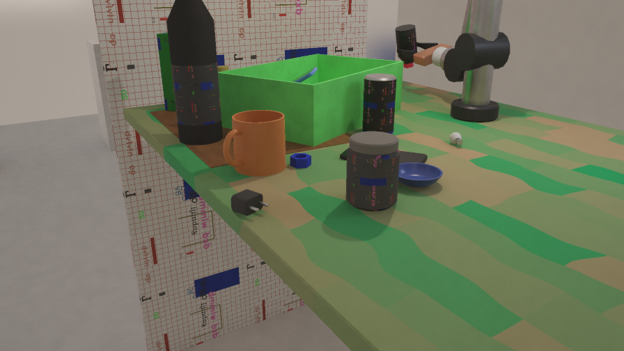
[INFO] the mug @ x=257, y=143 distance from lens: 779 mm
[INFO] more remote of the plug @ x=247, y=202 and the bowl @ x=418, y=174: The bowl
[INFO] depth of the surface at x=370, y=86: 977 mm
[INFO] the surface at x=132, y=305 range from camera: 2011 mm
[INFO] the surface at x=132, y=305 / the mug @ x=257, y=143 distance: 1516 mm
[INFO] the bottle @ x=406, y=42 observed depth: 1400 mm
